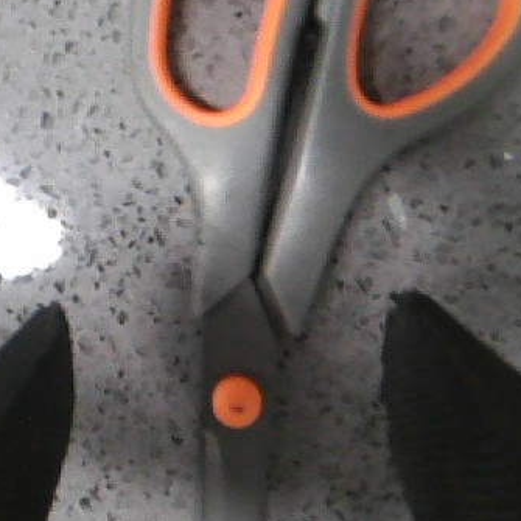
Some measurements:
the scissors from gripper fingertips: 3.7 cm
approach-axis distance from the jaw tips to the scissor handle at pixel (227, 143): 3.9 cm
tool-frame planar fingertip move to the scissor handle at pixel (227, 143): left 0.2 cm; up 2.1 cm
